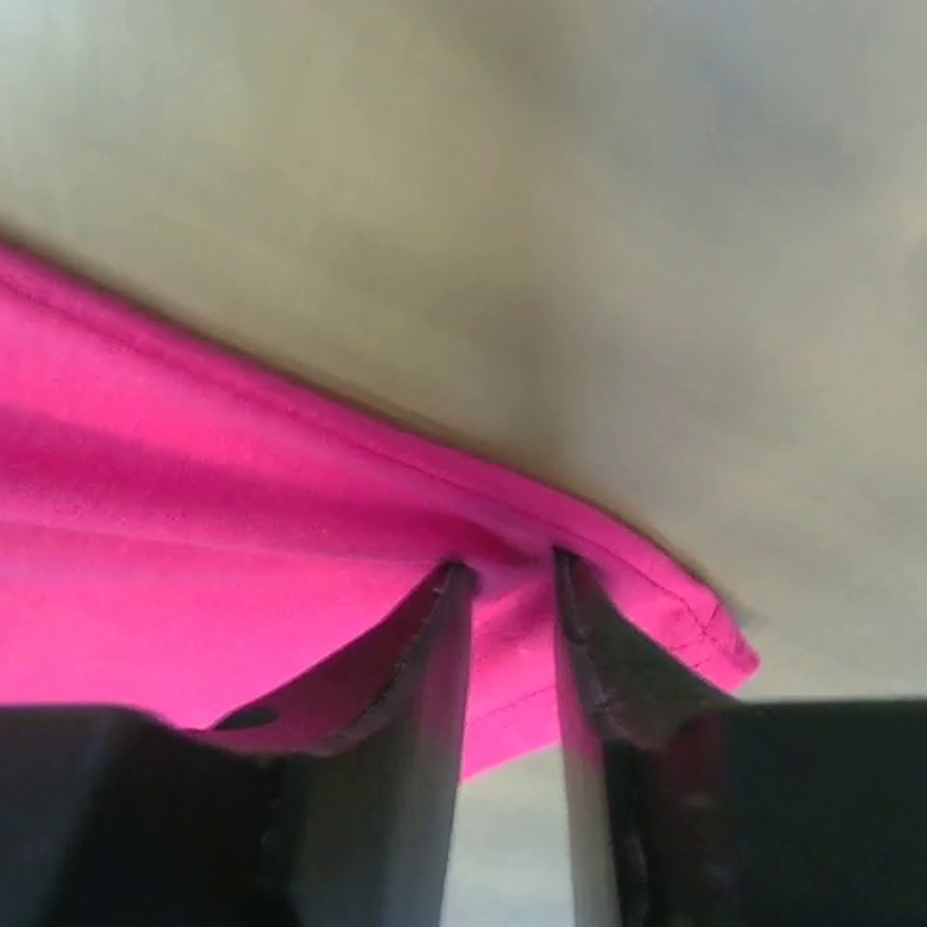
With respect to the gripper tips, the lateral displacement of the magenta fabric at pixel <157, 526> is 2.4 inches left.
